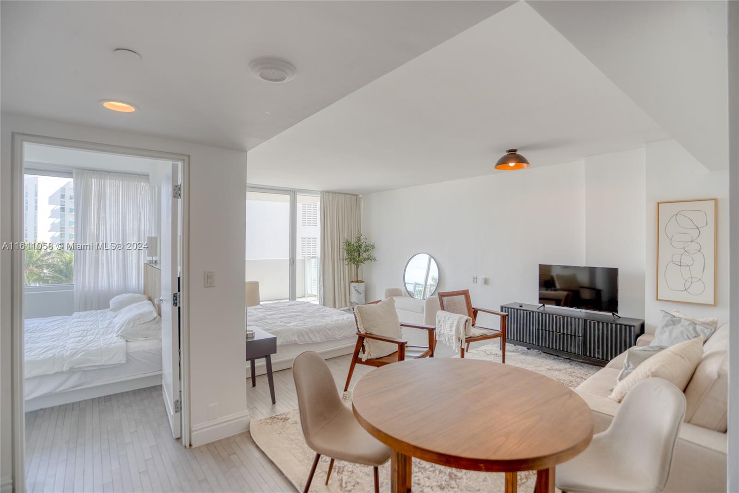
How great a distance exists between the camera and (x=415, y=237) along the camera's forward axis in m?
6.97

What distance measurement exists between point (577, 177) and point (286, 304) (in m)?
4.52

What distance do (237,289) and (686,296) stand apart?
4275mm

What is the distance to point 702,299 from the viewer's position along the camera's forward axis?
3.43m

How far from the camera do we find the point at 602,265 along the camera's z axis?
439 cm

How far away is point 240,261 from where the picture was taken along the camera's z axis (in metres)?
2.70

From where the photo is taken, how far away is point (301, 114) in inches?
76.5

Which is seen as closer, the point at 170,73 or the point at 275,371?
the point at 170,73

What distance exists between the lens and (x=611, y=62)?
4.59 ft

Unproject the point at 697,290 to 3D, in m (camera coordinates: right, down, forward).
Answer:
(3.23, 0.43, 3.46)

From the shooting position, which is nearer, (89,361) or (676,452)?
(676,452)

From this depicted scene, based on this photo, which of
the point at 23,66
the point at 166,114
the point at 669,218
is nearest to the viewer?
the point at 23,66

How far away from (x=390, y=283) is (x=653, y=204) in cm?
469

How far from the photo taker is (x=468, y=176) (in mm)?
5879

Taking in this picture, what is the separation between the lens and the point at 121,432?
2682 mm

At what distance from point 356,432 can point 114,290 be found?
4.98 meters

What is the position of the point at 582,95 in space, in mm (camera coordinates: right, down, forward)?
(1588, -1120, 2619)

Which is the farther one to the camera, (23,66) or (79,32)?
(23,66)

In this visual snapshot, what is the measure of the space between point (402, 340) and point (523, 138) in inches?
96.3

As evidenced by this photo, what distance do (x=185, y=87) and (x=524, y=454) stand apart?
2.01m

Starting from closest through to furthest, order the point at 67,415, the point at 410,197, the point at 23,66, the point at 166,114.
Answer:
the point at 23,66 → the point at 166,114 → the point at 67,415 → the point at 410,197

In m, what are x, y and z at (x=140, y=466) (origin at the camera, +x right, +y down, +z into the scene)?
(-1.47, 1.41, 2.26)

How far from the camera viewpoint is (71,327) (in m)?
3.81
